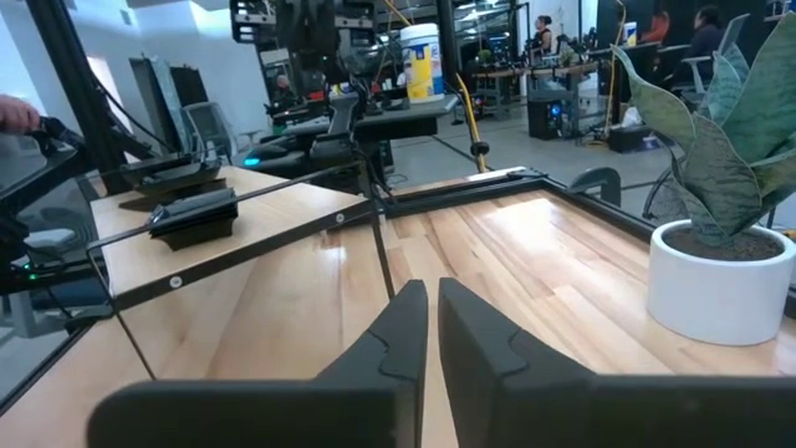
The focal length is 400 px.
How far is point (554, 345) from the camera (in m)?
0.358
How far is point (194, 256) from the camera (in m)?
0.284
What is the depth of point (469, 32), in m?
4.682
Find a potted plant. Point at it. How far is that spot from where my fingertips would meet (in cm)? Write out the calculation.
Where the fingertips would meet: pixel (434, 296), depth ≈ 10.9 cm
Potted plant: pixel (719, 259), depth ≈ 32.0 cm
Ahead = object depth − fingertip depth = 32.0 − 10.9 = 21.1 cm
Right of the fingertips ≈ 25.0 cm
Down from the fingertips ≈ 0.7 cm
Straight-line distance = √(ahead² + right² + down²) = √(21.1² + 25.0² + 0.7²) = 32.7 cm
